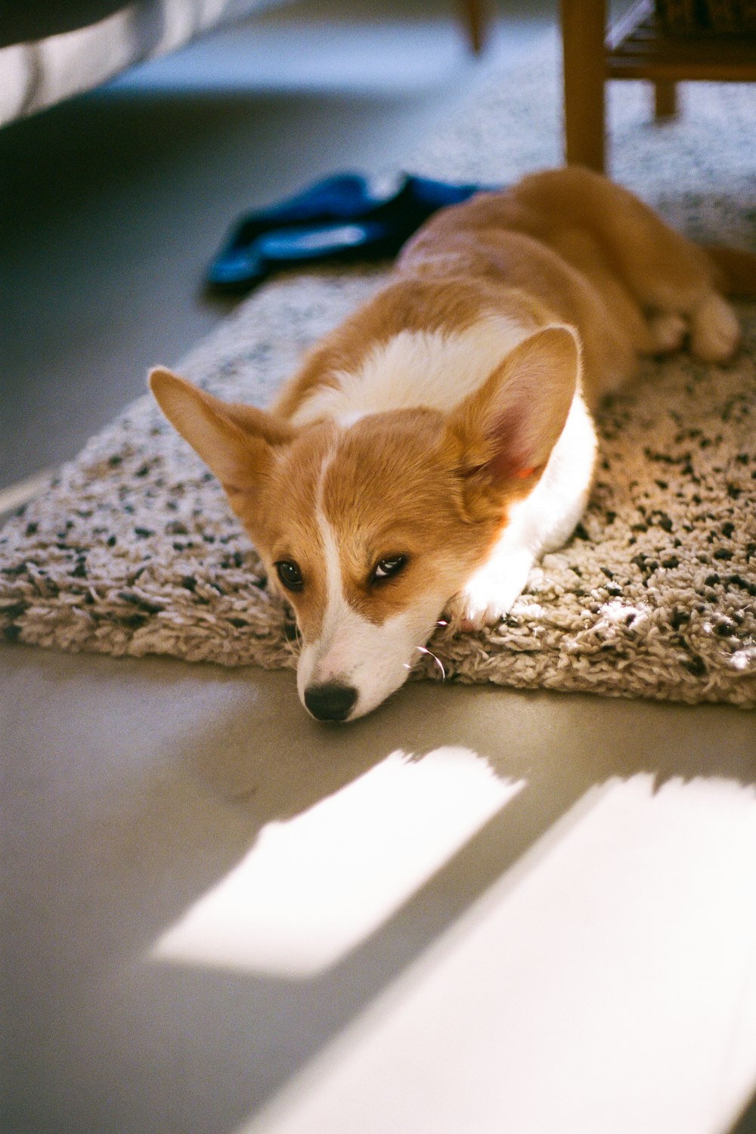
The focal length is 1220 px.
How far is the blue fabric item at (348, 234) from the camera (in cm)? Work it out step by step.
Edge pixels: (221, 251), (491, 188)
Physical span: about 26.1 cm
Span in pixels = sqrt((491 - 221)^2 + (251 - 188)^2) = 277 px
Depth = focal length * physical span / span in pixels = 1220 * 26.1 / 277 = 115.0 cm
